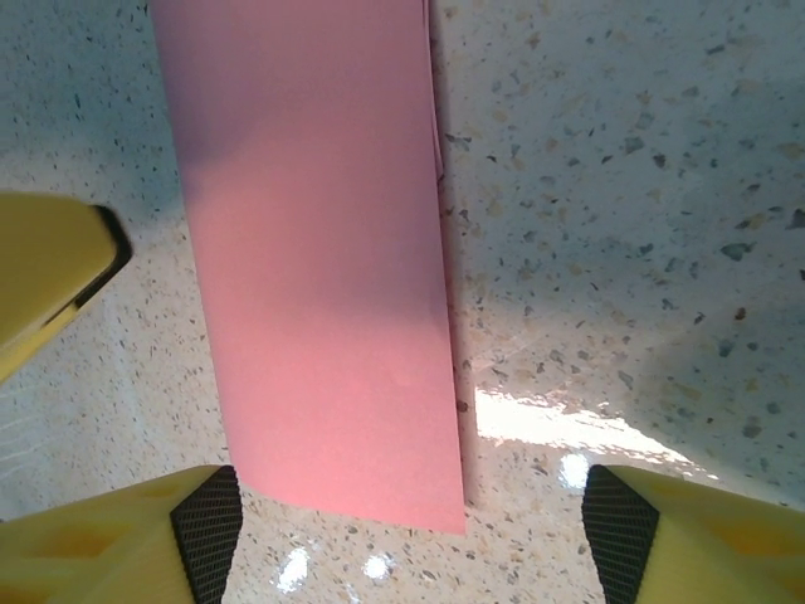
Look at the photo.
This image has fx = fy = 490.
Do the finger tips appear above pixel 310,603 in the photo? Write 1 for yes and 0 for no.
1
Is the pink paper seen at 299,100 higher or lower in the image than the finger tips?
higher
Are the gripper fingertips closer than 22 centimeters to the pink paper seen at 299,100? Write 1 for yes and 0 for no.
1
